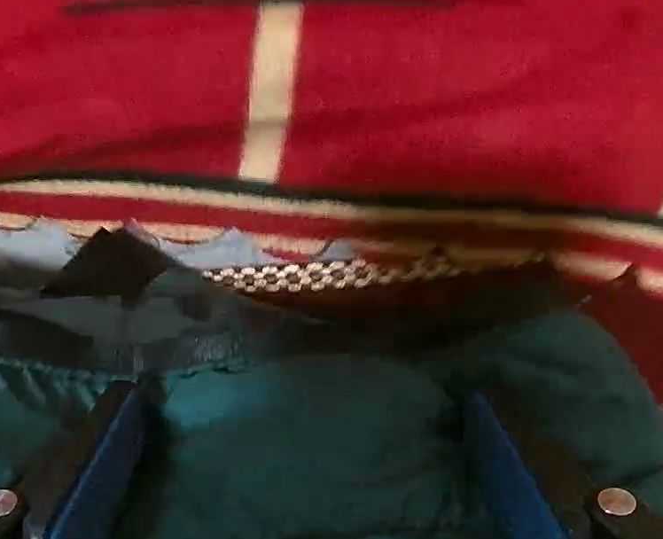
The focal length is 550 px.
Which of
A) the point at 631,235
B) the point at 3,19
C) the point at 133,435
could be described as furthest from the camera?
the point at 631,235

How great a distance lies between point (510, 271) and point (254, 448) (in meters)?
0.121

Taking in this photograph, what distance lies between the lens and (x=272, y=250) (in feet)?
0.642

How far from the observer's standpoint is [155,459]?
0.353 feet

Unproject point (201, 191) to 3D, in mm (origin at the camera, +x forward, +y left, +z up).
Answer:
(178, 43, 26)

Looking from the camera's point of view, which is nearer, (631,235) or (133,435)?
(133,435)

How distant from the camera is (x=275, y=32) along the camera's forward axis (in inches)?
5.82

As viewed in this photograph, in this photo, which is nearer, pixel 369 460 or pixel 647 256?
pixel 369 460

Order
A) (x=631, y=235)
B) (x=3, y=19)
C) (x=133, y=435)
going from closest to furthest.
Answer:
1. (x=133, y=435)
2. (x=3, y=19)
3. (x=631, y=235)

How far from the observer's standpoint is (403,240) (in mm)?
189

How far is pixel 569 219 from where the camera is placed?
0.571 ft

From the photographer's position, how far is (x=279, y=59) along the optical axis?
0.495 feet

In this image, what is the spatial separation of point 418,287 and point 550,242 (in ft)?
0.167

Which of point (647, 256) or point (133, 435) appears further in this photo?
point (647, 256)

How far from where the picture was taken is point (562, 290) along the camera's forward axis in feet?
0.610

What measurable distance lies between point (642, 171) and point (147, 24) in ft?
0.540

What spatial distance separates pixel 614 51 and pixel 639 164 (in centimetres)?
3.8

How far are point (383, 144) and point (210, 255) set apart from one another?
0.250 ft

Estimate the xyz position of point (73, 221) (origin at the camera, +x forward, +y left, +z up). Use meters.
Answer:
(0.184, 0.094, 0.017)

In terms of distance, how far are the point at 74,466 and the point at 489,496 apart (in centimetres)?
7.7

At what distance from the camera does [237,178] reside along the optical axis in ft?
0.573

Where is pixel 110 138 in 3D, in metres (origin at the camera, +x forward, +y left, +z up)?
(0.161, 0.070, 0.041)

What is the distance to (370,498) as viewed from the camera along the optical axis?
0.330 feet
